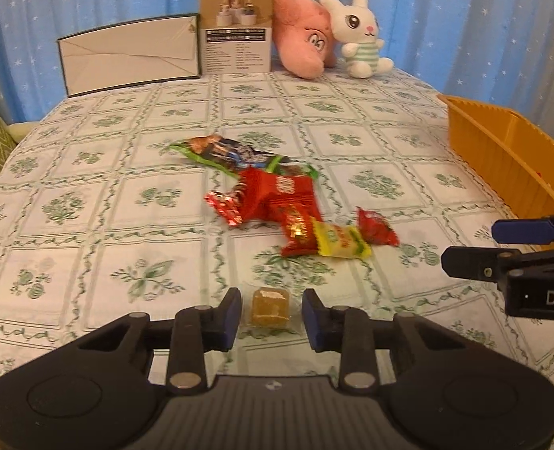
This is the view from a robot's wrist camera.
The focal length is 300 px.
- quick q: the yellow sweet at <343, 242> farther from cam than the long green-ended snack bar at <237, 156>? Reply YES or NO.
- NO
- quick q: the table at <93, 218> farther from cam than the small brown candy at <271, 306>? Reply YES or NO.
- YES
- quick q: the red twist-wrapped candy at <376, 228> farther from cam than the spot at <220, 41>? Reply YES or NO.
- NO
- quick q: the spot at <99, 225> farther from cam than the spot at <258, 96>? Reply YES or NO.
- NO
